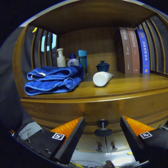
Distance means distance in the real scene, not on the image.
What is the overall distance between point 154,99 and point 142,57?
0.246 metres

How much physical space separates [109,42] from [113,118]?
475mm

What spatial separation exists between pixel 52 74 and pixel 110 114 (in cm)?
19.5

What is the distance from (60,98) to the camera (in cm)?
16.0

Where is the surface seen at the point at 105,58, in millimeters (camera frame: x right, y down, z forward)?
(128, -183, 434)

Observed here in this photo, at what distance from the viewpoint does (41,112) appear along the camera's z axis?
0.174 m

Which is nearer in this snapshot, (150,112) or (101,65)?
(150,112)

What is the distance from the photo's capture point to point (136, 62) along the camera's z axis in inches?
10.34

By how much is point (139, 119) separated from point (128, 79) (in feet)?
0.472

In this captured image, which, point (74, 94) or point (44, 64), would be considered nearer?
point (74, 94)

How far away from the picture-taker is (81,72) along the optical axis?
0.309 meters

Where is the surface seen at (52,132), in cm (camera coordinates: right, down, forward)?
(-4.6, 6.8, 7.3)

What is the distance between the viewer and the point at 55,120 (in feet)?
0.550

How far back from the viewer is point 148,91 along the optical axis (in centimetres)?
11.6

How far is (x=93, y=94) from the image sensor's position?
0.486ft

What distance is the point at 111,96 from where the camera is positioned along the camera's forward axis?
0.134m

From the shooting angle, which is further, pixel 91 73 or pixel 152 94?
pixel 91 73

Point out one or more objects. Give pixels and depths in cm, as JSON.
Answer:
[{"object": "countertop", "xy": [138, 85], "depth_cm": 15.2}, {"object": "drawer", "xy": [100, 110], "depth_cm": 13.3}]
